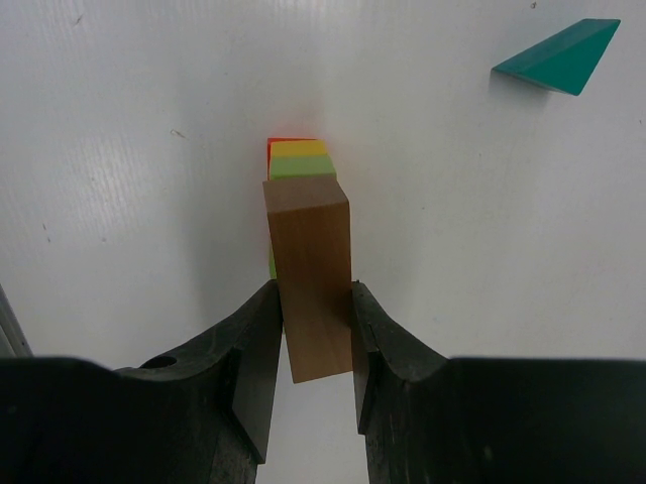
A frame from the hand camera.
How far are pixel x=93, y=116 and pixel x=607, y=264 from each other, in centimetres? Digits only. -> 32
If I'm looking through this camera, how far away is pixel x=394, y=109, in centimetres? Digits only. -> 20
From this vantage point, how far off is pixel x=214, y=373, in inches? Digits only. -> 3
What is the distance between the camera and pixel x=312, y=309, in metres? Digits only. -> 0.14
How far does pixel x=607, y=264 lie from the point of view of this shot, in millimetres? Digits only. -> 264
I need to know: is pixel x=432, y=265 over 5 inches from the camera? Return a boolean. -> true
